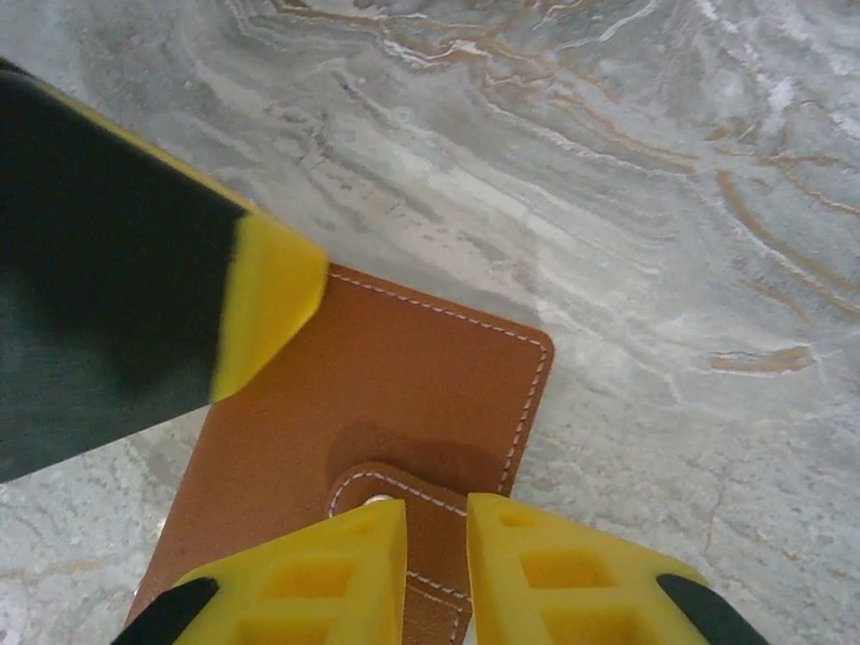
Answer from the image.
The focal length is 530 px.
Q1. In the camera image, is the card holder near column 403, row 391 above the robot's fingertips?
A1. yes

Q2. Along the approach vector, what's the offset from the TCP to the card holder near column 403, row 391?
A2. 0.039 m

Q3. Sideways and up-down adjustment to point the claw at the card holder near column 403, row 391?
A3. left by 0.008 m; up by 0.003 m

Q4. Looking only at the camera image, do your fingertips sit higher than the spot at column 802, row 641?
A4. yes

